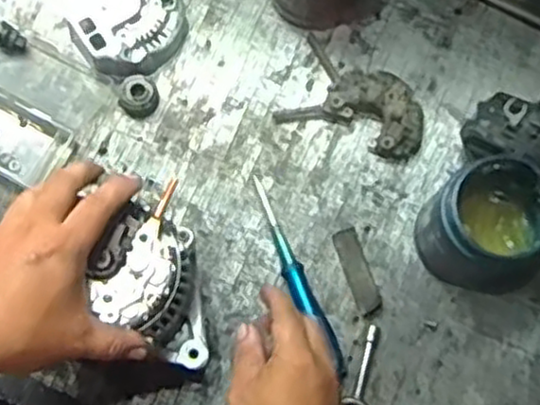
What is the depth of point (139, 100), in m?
0.699
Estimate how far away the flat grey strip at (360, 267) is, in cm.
67.1
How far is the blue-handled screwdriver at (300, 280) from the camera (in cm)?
67.0
